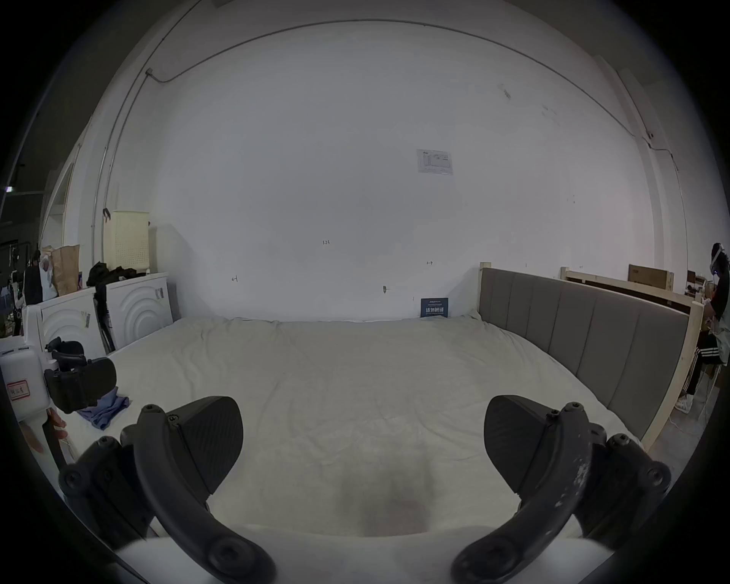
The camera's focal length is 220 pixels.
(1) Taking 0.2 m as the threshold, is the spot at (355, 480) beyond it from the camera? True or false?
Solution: True.
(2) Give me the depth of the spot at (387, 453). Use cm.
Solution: 36
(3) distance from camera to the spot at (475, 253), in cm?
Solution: 123
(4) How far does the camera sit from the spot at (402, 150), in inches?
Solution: 44
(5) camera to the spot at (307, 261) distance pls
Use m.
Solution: 1.24
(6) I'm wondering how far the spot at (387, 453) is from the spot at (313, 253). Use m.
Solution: 1.09
